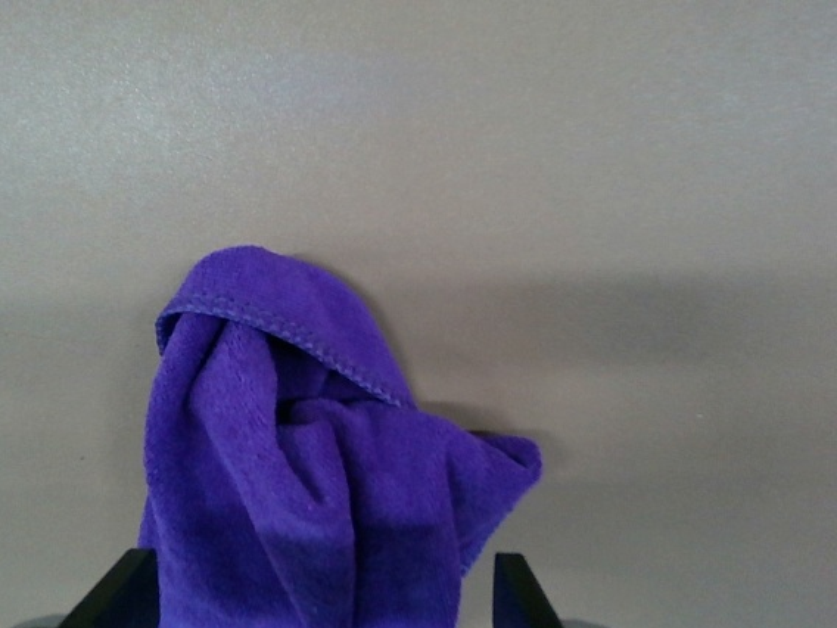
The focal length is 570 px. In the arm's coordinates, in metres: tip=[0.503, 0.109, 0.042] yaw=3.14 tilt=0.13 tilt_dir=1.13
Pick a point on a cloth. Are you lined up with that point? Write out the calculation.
Cloth: at (292, 503)
Spot straight below the gripper: (331, 563)
Error right in the picture: about -0.010 m
Error up in the picture: about 0.022 m
Picture right, in the arm's axes = (cos(yaw), sin(yaw)) = (cos(3.14), sin(3.14)) = (-1.000, 0.002)
Picture up, in the arm's axes = (-sin(yaw), cos(yaw)) = (-0.002, -1.000)
Move = error right * picture right + error up * picture up = -0.010 * (-1.000, 0.002) + 0.022 * (-0.002, -1.000) = (0.010, -0.022) m
New position = tip + move = (0.503, 0.109) + (0.010, -0.022) = (0.513, 0.087) m
Distance to move = sqrt(0.010^2 + (-0.022)^2) = 0.024 m
Lined up (within 0.02 m)? 0.024 >= 0.02, so no
